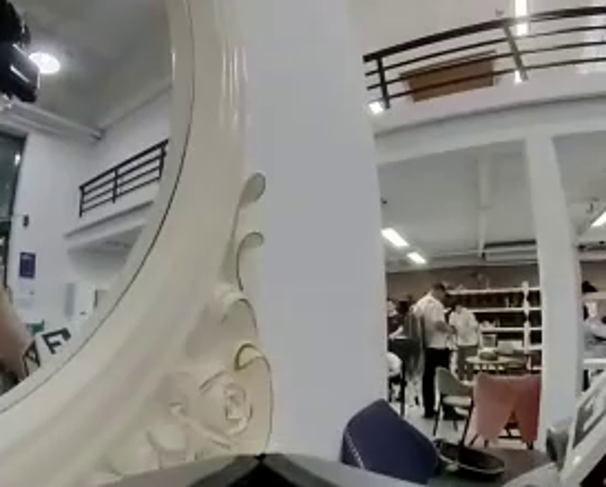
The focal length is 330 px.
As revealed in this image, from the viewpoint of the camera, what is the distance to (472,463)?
5.894 feet

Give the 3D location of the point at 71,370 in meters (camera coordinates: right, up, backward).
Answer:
(-0.138, -0.075, -0.162)

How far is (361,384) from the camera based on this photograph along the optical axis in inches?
28.53

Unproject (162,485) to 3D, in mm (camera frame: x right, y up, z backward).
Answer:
(-35, -62, -67)

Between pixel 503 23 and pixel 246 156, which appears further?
pixel 503 23

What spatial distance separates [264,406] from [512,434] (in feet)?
10.655

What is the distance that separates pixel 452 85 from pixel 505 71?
0.502m

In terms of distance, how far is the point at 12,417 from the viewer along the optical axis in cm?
12.2

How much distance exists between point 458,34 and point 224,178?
12.688ft

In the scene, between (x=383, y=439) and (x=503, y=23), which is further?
(x=503, y=23)

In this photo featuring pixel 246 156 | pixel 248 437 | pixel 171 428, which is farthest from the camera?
pixel 246 156

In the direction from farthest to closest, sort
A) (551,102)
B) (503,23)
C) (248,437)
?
(503,23), (551,102), (248,437)

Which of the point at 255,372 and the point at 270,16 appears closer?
the point at 255,372

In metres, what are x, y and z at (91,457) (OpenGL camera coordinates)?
(-0.122, -0.124, -0.147)

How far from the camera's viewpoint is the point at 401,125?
9.729 ft

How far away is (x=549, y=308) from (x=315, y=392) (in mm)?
2613

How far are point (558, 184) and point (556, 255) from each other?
0.551 metres

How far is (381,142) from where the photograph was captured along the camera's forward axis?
3.107m

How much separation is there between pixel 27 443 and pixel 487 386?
129.36 inches

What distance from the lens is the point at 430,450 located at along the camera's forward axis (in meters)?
0.842

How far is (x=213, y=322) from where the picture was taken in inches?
10.53

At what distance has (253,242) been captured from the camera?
328mm

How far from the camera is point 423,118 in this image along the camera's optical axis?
9.409 ft
